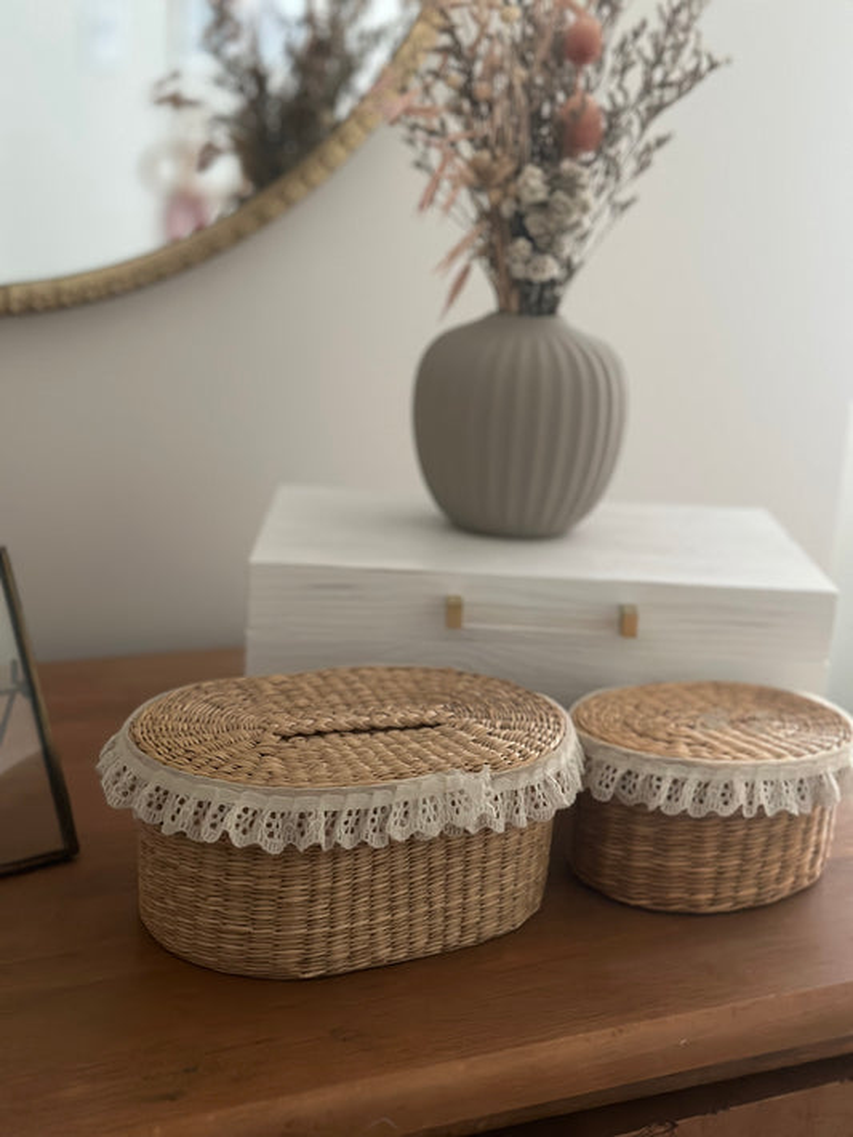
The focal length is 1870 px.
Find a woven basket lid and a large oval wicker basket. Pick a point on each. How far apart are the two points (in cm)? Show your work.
Woven basket lid: pixel (344, 758), depth: about 95.0 cm
Large oval wicker basket: pixel (340, 813), depth: about 91.3 cm
Difference across the image: about 2.3 cm
Depth difference = 95.0 - 91.3 = 3.7 cm
Distance = sqrt(difference across the image^2 + depth difference^2) = sqrt(2.3^2 + 3.7^2) = 4.4 cm
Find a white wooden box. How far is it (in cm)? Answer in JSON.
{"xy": [535, 597], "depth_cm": 114.6}
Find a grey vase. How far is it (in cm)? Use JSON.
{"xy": [519, 424], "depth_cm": 119.3}
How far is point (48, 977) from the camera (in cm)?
93.3
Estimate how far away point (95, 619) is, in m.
1.414
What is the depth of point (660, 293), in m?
1.491
